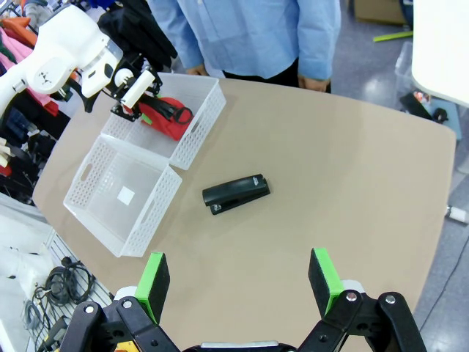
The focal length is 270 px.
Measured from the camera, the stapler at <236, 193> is 0.462 m away.
